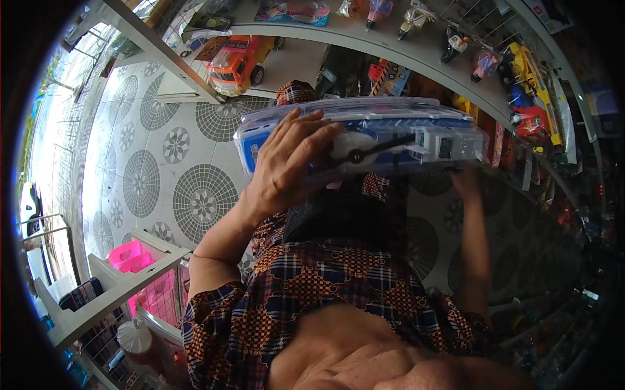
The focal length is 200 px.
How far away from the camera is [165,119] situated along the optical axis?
737 millimetres

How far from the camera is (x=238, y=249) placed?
30.4 centimetres

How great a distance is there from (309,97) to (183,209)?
0.799 m

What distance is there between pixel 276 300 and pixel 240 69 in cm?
64.5

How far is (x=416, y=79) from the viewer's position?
2.089ft

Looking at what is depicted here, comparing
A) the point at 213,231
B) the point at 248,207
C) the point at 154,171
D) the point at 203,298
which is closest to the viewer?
the point at 203,298

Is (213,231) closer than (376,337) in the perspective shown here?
No

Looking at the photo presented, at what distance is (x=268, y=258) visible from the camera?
254 mm

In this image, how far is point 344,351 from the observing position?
14.8 centimetres

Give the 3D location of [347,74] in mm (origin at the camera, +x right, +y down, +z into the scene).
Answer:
(83, -438, 598)

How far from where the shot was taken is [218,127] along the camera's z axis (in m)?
0.775

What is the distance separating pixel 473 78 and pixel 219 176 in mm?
994

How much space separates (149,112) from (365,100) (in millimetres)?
1170

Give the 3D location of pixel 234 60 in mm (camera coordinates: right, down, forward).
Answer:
(-274, -431, 464)

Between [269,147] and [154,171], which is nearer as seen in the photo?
[269,147]

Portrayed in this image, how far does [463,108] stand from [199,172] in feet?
3.751

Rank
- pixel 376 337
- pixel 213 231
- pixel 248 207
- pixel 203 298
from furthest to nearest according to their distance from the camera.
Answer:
pixel 213 231, pixel 248 207, pixel 203 298, pixel 376 337

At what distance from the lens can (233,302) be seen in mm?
190

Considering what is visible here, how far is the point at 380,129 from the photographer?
0.260m

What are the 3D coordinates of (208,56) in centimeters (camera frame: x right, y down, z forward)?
(-35.3, -44.0, 41.9)

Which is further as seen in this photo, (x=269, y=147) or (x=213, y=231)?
(x=213, y=231)

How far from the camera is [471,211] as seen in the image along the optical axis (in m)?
0.335

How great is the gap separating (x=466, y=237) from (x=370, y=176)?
25.6 centimetres
